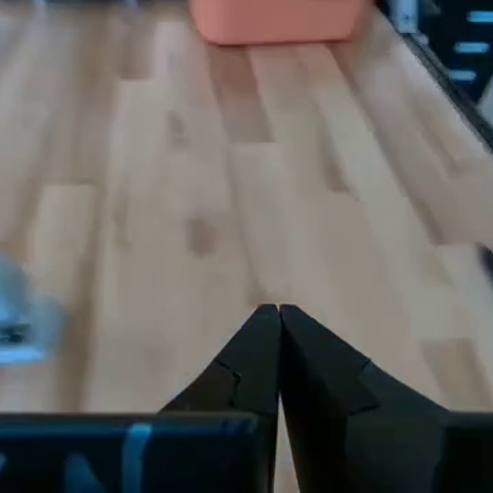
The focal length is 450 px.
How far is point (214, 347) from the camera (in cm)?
24.2
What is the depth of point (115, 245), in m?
0.284
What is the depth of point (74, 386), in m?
0.223
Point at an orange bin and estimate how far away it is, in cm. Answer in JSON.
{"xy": [233, 21], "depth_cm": 44.5}
